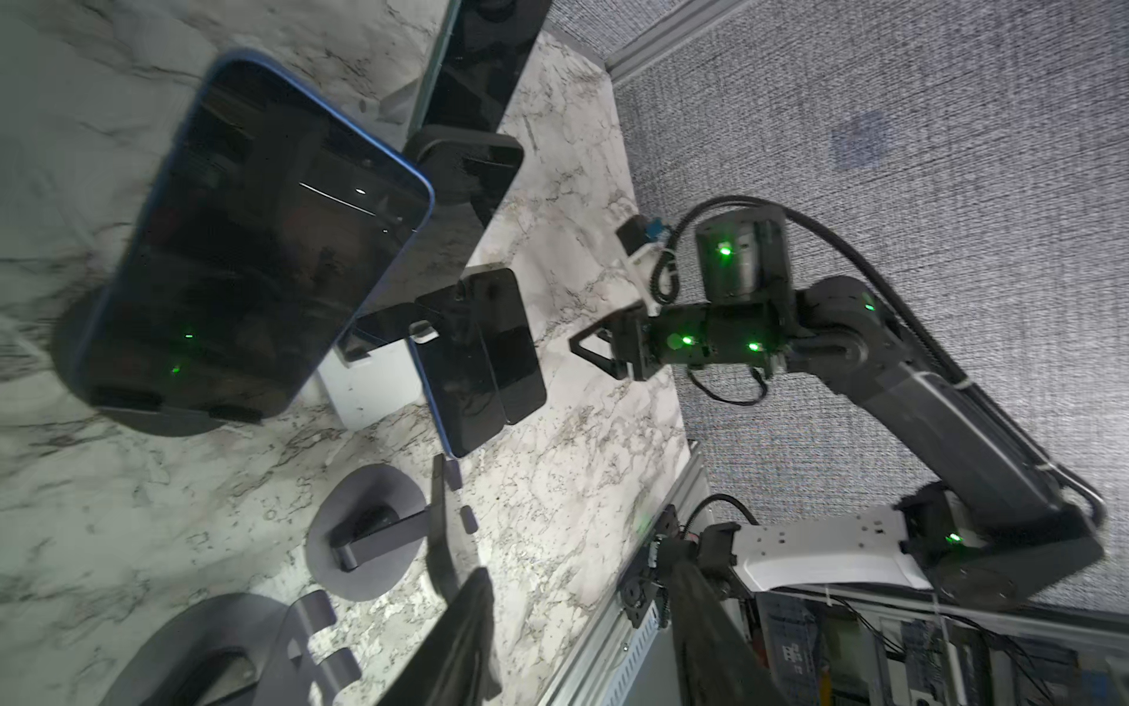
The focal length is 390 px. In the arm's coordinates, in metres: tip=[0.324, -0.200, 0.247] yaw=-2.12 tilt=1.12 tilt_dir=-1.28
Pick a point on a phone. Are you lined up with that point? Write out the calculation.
Phone: pixel (287, 207)
Going straight down, the gripper lands at: (238, 526)
Gap right in the image ≈ -0.045 m (measured parallel to the ground, though from here the point appears right of the landing spot)
Gap up in the image ≈ 0.112 m
Image right, in the arm's axes = (cos(yaw), sin(yaw)) = (cos(-2.12), sin(-2.12)) = (-0.522, -0.853)
Image up, in the arm's axes = (-sin(yaw), cos(yaw)) = (0.853, -0.522)
Move = gap right × image right + gap up × image up = -0.045 × (-0.522, -0.853) + 0.112 × (0.853, -0.522) = (0.119, -0.020) m
Target = tip + move = (0.324, -0.200) + (0.119, -0.020) = (0.443, -0.220) m
Distance to move = √(0.119² + (-0.020)²) = 0.121 m
Lined up (within 0.02 m)? 0.121 ≥ 0.02, so no
